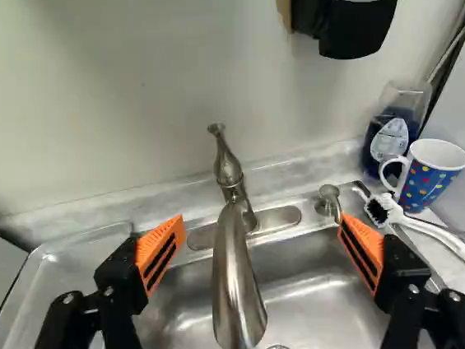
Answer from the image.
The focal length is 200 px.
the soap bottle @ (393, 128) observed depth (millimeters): 379
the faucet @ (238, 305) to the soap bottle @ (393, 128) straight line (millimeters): 402
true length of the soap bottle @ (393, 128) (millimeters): 204
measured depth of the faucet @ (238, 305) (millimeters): 174
